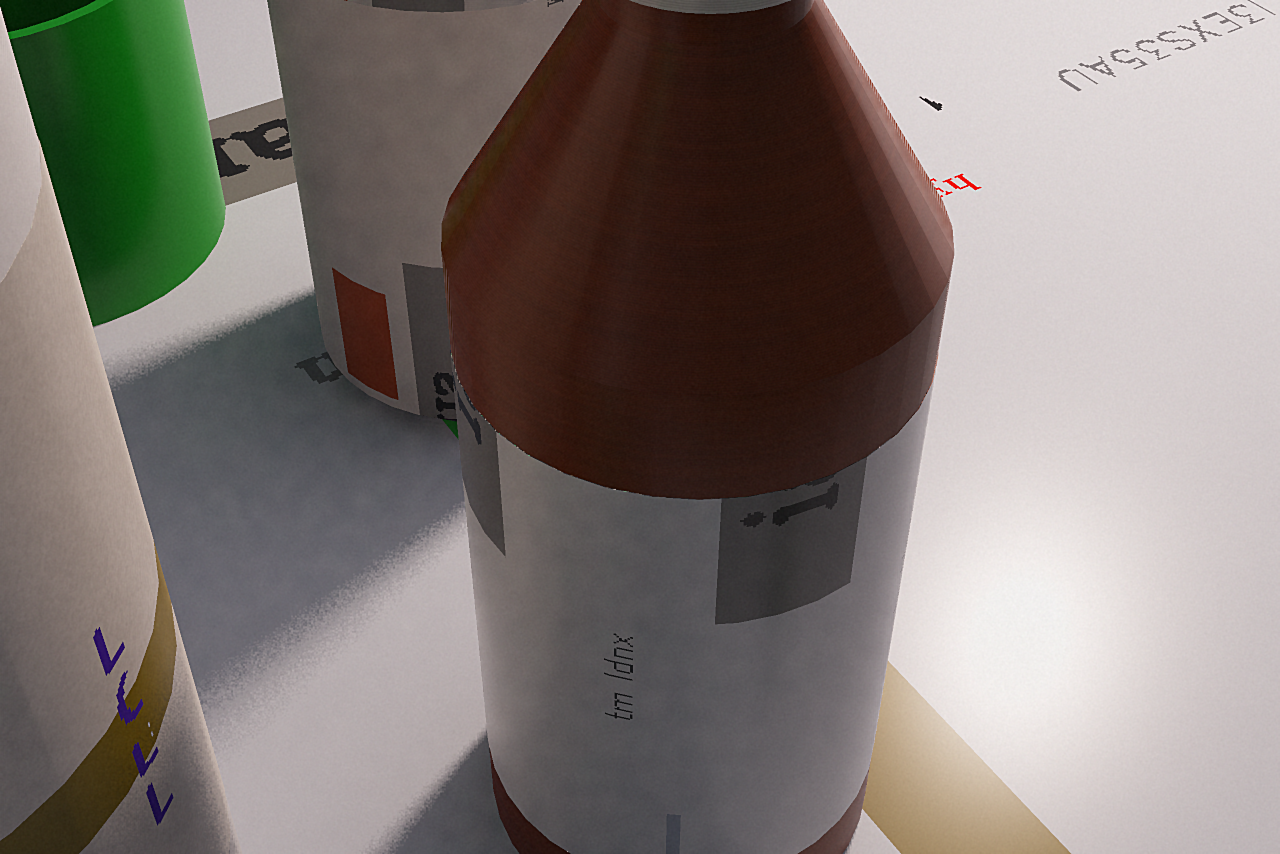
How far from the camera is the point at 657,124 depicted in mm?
191

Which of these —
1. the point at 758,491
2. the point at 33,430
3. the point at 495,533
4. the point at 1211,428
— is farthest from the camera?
the point at 1211,428

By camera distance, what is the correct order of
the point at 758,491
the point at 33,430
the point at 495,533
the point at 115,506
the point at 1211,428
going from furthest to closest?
the point at 1211,428
the point at 495,533
the point at 758,491
the point at 115,506
the point at 33,430

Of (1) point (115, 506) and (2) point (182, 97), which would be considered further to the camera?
(2) point (182, 97)

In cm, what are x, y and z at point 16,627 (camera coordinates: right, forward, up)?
(-6.4, 17.1, -2.0)

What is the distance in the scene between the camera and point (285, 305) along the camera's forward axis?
1.309 feet

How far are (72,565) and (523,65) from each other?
15.5 centimetres

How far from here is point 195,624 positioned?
32.7cm

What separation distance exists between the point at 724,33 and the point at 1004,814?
166 mm

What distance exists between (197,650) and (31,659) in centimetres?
15.0

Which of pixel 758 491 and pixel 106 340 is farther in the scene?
pixel 106 340

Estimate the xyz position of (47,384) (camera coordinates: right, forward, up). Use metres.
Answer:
(-0.059, 0.168, 0.004)

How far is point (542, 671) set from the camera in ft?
0.799

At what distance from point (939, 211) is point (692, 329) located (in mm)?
43

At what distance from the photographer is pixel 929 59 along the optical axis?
482 millimetres

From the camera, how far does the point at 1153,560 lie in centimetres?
34.0

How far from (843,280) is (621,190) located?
0.094 ft

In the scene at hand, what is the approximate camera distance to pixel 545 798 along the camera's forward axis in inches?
10.50

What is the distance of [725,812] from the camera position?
0.256 metres

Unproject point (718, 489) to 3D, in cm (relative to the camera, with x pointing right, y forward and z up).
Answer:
(1.0, 20.7, -0.8)

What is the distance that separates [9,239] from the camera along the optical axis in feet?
0.516

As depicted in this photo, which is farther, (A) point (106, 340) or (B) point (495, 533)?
(A) point (106, 340)

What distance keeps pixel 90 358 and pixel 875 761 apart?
173mm
